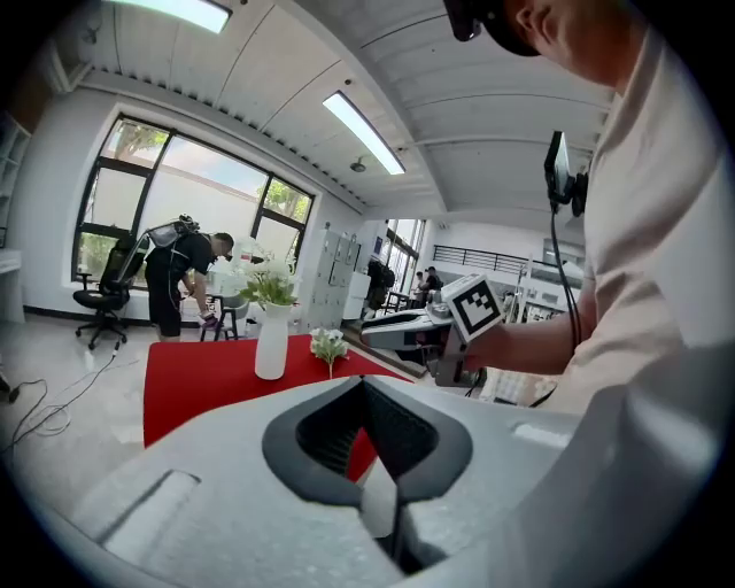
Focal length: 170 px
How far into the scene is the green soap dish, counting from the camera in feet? No green soap dish in this image.
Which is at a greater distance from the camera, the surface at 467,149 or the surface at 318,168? surface at 318,168
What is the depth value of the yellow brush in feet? Not in this picture.
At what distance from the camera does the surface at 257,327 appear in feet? 7.6
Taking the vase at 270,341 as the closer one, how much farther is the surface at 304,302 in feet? 8.0
